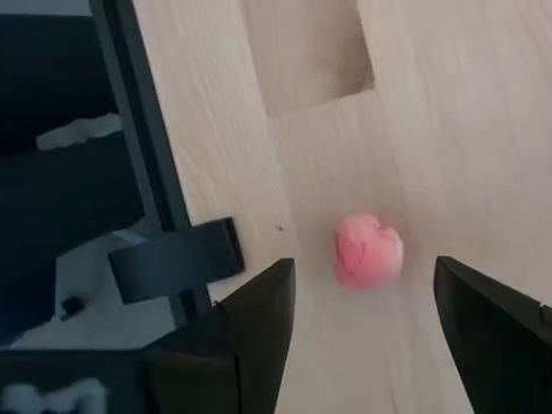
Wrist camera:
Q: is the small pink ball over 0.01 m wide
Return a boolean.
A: true
